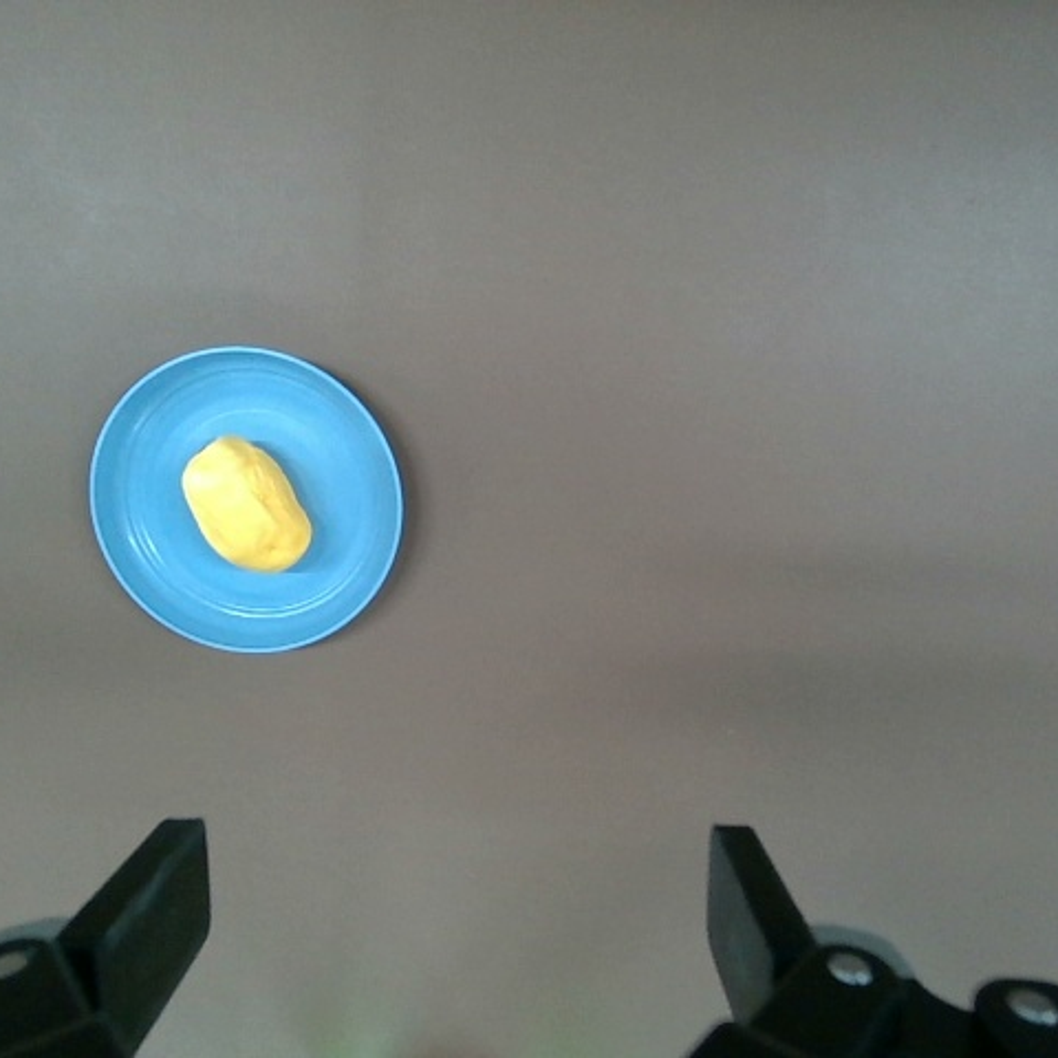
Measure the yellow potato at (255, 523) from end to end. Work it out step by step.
Actual size ≈ 8.9 cm
Edge pixels: (208, 447), (285, 570)
Apparent size = √((285 - 208)² + (570 - 447)²) = 145 px
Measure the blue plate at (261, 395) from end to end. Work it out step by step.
Actual size ≈ 19.9 cm
Edge pixels: (91, 500), (402, 500)
Apparent size = 402 - 91 = 311 px
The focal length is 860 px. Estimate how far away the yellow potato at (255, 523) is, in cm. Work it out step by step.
Distance = focal length · actual size / apparent size = 860 · 8.9 / 145 = 52.8 cm
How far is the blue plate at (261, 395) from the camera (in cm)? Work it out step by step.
Distance = focal length · actual size / apparent size = 860 · 19.9 / 311 = 55.0 cm
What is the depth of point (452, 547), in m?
0.575
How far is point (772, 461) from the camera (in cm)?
56.8
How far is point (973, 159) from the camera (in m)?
0.533
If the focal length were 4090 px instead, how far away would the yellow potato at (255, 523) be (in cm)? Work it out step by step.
Distance = focal length · actual size / apparent size = 4090 · 8.9 / 145 = 251.0 cm
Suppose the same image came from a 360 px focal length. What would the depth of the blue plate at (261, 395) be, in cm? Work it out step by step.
Distance = focal length · actual size / apparent size = 360 · 19.9 / 311 = 23.0 cm
